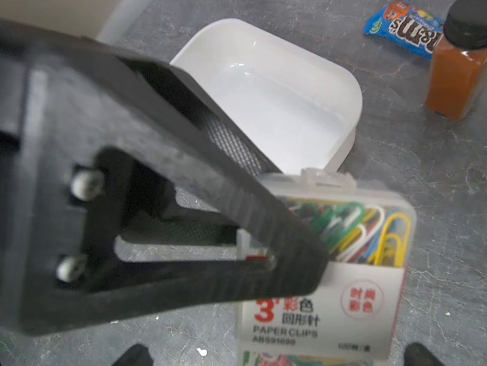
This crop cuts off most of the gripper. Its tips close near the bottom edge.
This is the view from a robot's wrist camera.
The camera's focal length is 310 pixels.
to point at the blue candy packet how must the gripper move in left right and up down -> 14.5 centimetres to the right, 7.5 centimetres up.
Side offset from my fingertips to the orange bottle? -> 14.7 centimetres to the right.
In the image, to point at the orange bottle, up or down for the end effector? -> Up.
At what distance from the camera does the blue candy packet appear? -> 36.1 centimetres.
